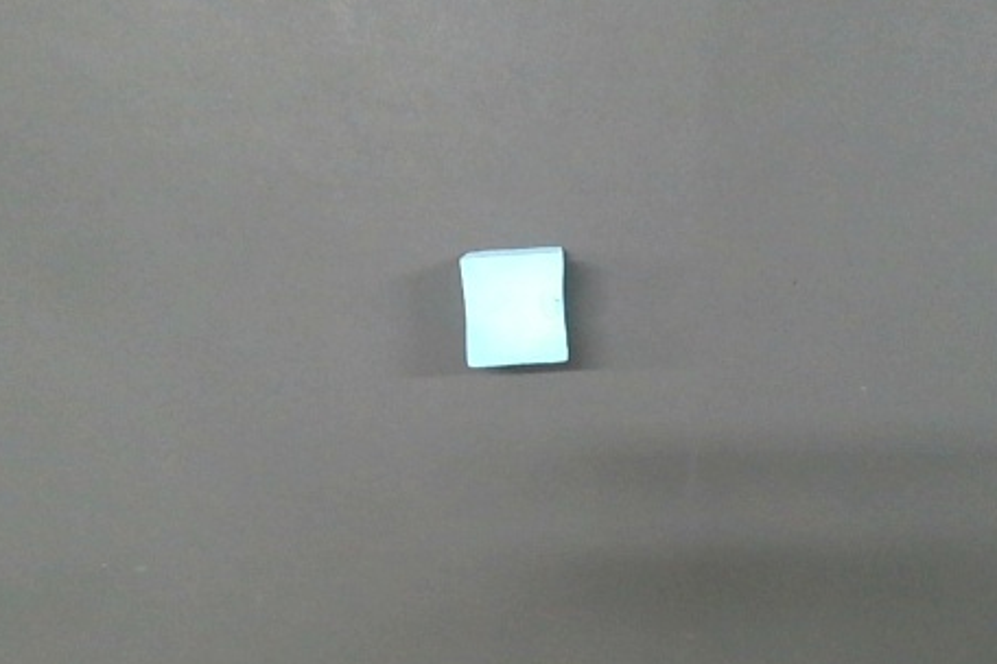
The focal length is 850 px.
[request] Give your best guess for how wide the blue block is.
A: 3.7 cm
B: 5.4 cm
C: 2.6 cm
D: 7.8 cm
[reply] B: 5.4 cm
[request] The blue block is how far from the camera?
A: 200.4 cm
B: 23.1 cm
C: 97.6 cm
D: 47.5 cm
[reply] D: 47.5 cm
